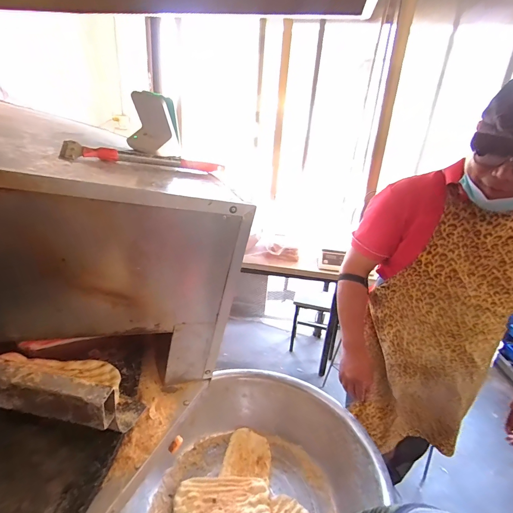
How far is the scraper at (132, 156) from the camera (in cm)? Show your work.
Opposite edges: (59, 152), (222, 165)
Physical size ≈ 37.3 cm
Size in the image = sqrt((222 - 59)^2 + (165 - 152)^2) = 164 px
Focal length ≈ 290 px
Depth = focal length * physical size / size in the image = 290 * 37.3 / 164 = 66.0 cm
